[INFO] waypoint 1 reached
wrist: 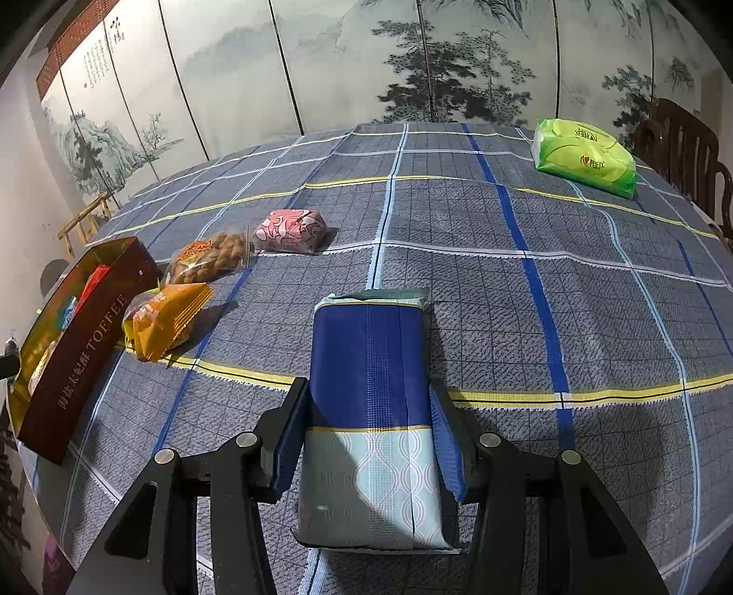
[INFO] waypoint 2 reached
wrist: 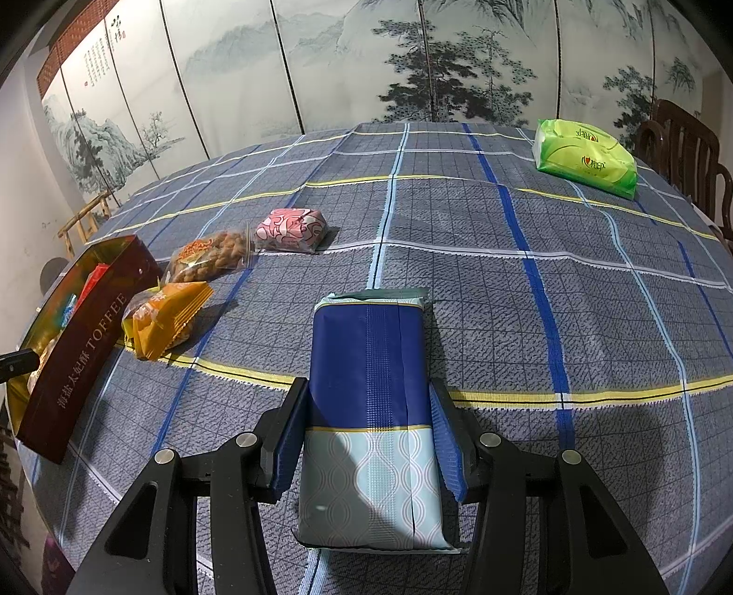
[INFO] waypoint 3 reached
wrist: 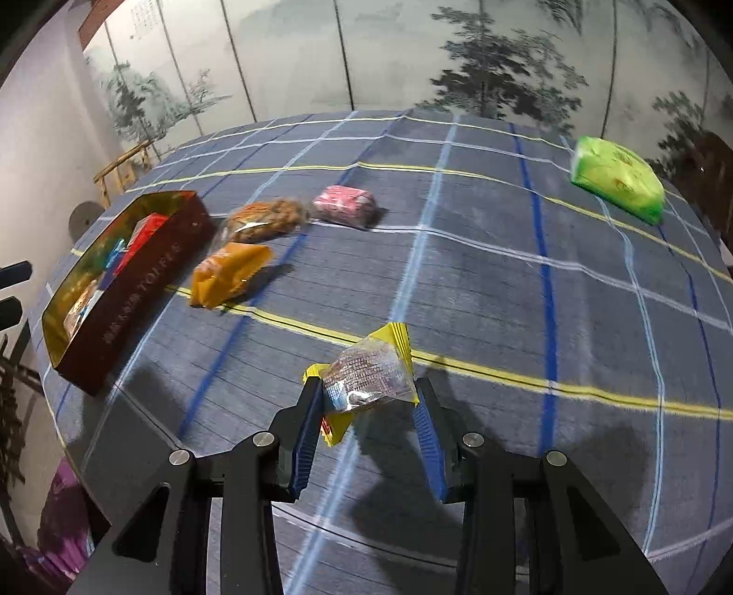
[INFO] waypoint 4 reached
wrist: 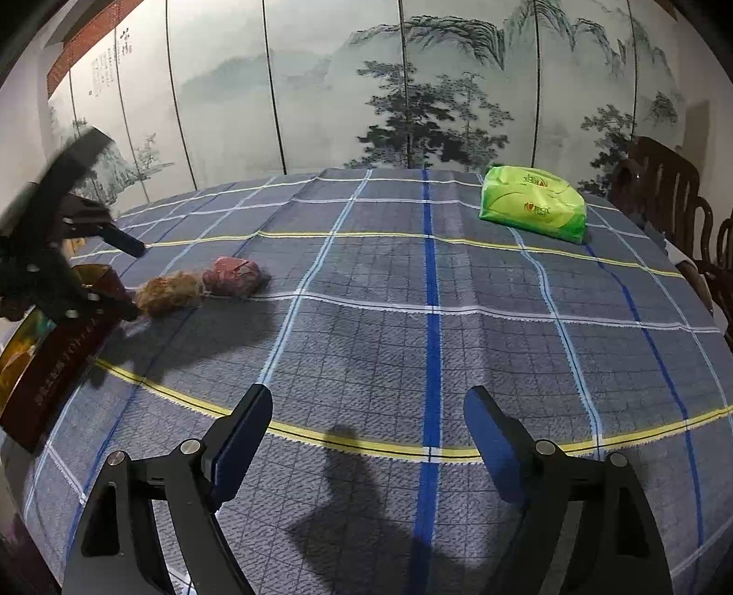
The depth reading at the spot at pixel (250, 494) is 11.2 cm.
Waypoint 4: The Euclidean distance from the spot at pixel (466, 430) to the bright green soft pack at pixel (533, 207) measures 26.5 cm.
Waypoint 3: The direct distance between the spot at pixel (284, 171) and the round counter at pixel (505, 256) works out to 29.5 cm.
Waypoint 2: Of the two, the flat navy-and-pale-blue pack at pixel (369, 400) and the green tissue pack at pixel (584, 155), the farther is the green tissue pack.
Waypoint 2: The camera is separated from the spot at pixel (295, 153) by 42.1 cm.
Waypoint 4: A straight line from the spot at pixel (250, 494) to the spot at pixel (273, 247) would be 24.9 cm long.
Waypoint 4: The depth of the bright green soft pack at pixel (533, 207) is 27.8 cm.
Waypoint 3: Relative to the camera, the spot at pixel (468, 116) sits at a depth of 44.6 cm.
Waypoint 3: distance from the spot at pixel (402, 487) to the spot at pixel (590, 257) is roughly 23.7 cm
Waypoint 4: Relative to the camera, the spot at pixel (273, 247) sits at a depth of 30.2 cm.
